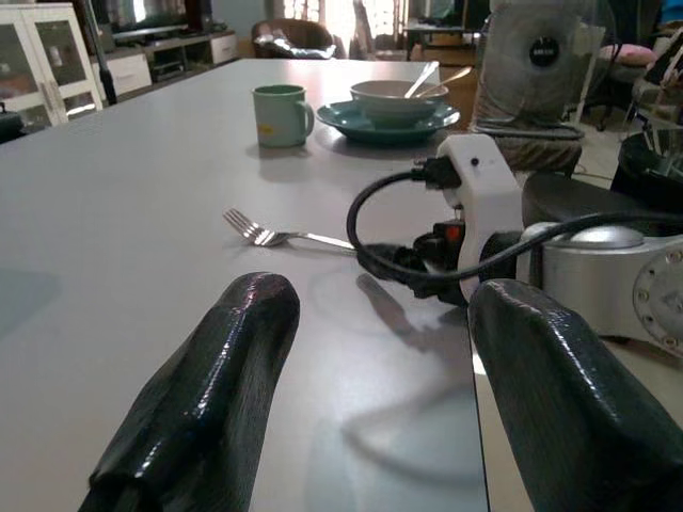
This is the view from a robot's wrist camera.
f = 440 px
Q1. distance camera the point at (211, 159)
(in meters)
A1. It's about 0.61 meters away.

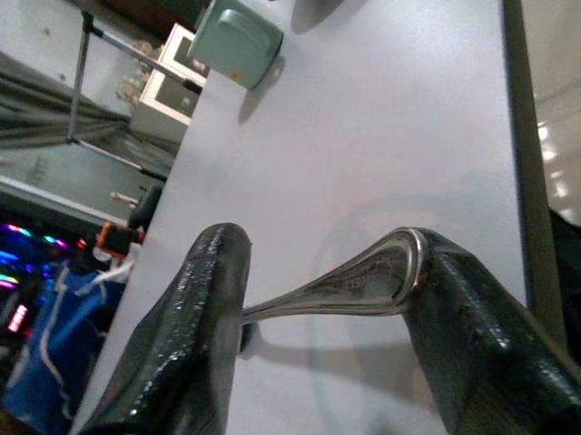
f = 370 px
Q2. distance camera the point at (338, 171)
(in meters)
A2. It's about 0.19 meters away.

